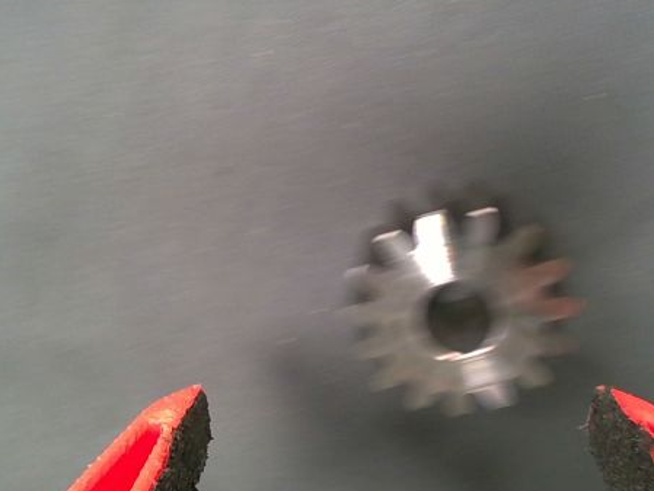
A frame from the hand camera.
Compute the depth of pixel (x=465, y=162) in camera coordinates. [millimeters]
118
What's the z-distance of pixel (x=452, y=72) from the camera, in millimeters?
114
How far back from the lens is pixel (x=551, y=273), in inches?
4.7
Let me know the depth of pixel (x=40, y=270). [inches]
5.6
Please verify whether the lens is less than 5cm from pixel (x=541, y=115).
no
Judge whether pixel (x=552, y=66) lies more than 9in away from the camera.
no
